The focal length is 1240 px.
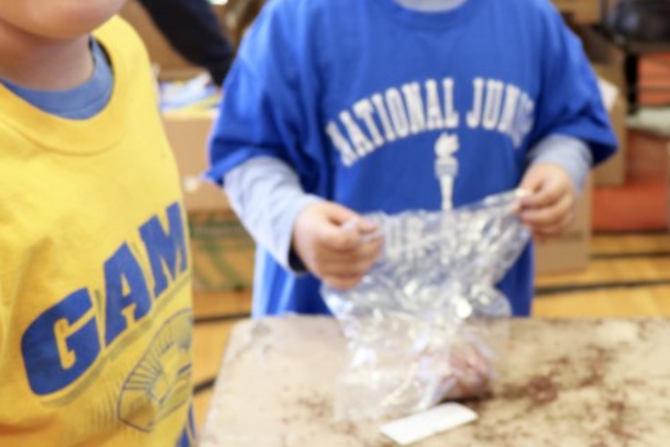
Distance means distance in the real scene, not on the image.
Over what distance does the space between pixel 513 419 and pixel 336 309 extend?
12.1 inches

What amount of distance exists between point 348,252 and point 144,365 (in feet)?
1.54

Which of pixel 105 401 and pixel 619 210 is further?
pixel 619 210

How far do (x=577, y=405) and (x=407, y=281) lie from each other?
0.95ft

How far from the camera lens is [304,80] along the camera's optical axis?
1.92 metres

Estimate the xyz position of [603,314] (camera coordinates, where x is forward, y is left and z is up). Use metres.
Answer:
(3.82, -0.84, -0.28)

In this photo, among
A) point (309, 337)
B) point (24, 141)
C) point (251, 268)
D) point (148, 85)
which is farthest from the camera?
point (251, 268)

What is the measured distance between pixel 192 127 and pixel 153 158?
244cm

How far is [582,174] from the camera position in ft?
6.37

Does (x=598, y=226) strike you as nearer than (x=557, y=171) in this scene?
No

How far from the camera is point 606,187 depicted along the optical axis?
4722 mm

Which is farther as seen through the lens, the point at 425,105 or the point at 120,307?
the point at 425,105

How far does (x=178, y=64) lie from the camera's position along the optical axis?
469 centimetres

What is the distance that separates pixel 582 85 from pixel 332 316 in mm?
591

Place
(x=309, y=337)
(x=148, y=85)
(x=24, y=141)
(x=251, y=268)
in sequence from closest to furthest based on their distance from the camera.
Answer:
(x=24, y=141), (x=148, y=85), (x=309, y=337), (x=251, y=268)

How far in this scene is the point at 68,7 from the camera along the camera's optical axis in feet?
3.72

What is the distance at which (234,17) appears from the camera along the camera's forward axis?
4.69 metres

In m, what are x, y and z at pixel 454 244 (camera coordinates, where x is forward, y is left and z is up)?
(1.70, -0.17, -0.03)

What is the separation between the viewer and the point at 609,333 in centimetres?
174

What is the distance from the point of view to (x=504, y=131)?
1968mm

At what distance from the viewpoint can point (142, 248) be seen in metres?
1.25

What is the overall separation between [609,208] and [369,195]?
9.09ft

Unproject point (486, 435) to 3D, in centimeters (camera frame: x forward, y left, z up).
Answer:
(151, -18, -26)
